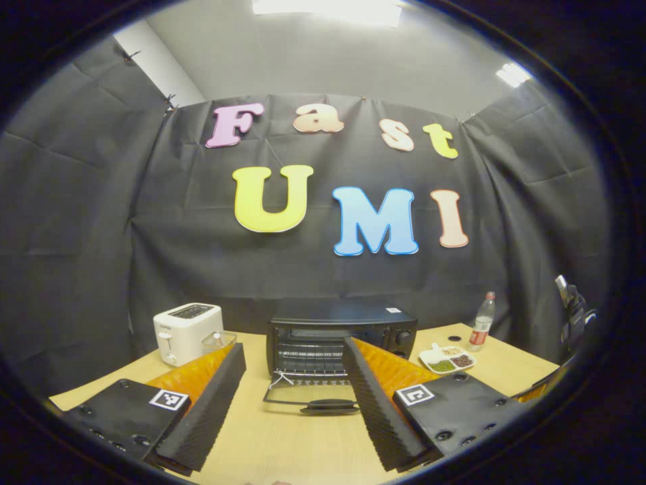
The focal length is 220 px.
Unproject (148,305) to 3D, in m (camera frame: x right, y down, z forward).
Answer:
(-0.823, 0.348, 0.739)

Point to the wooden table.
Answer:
[286,438]

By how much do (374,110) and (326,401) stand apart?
1607 millimetres

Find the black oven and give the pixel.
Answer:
[342,333]

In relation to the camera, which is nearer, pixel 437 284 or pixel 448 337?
pixel 448 337

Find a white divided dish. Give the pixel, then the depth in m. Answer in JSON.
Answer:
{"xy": [448, 360], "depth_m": 0.514}

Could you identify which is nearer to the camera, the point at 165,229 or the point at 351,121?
the point at 165,229

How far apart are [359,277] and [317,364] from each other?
0.467m

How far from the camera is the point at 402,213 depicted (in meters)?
0.980

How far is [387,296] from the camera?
0.905 meters

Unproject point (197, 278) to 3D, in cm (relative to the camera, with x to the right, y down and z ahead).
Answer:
(-54.3, 18.0, 81.3)

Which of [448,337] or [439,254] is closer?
[448,337]

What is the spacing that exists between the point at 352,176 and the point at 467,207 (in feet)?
2.330

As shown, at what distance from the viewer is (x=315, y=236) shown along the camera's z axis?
92.0cm

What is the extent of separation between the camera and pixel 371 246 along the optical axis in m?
0.937

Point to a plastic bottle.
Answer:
(482, 322)

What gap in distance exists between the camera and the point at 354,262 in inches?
36.21

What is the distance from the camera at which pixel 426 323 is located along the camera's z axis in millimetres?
883

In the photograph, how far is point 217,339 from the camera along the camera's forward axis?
0.538 meters

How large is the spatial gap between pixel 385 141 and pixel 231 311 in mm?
1262

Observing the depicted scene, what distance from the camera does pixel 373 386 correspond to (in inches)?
3.13

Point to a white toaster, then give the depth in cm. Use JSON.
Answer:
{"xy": [187, 331], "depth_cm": 43.2}

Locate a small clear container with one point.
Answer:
[220, 341]
